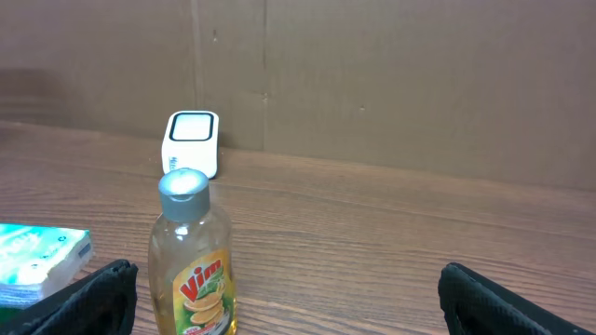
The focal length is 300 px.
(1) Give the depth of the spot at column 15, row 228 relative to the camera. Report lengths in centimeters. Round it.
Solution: 22 centimeters
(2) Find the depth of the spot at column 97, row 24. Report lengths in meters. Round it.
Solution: 0.62 meters
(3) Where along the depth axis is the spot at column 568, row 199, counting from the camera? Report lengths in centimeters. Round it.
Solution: 54 centimeters
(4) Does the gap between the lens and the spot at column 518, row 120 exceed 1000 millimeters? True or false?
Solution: False
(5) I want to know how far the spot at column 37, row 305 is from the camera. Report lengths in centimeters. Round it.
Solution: 7 centimeters
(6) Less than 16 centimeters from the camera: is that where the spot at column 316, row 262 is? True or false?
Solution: False
